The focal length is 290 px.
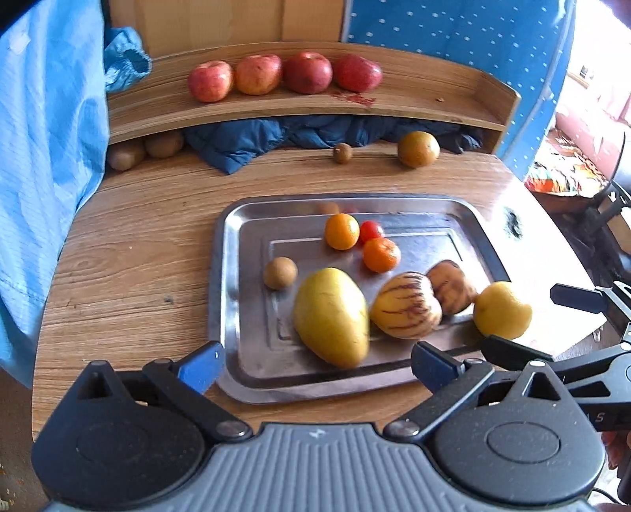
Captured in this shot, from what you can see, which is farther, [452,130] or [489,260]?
[452,130]

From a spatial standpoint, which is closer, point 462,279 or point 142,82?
point 462,279

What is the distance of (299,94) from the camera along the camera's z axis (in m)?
0.35

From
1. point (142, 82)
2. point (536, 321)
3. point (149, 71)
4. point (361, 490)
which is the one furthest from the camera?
point (142, 82)

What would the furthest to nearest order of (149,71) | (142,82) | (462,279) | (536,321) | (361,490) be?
1. (142,82)
2. (149,71)
3. (536,321)
4. (462,279)
5. (361,490)

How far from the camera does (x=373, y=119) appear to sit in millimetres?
374

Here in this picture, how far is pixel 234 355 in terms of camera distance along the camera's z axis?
0.695 feet

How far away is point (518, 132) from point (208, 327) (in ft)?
2.23

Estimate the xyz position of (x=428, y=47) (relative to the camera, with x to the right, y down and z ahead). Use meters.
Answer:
(0.189, -0.386, 0.366)

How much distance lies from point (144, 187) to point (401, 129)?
0.38 m

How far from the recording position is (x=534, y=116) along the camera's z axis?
42.3 cm

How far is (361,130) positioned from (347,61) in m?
0.11

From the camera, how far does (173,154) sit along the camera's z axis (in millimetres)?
349

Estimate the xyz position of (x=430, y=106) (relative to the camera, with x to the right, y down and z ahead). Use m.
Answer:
(0.175, -0.256, 0.379)

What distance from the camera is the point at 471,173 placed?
0.40 metres

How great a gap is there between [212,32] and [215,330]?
415mm

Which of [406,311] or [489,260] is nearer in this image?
[406,311]

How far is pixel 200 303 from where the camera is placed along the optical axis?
0.24m

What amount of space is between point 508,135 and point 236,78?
22.01 inches

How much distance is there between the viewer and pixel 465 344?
0.765ft

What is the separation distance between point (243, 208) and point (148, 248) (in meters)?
0.11

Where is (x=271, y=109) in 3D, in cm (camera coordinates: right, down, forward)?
(-5.8, -20.3, 32.3)

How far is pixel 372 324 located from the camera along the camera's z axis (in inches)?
9.36
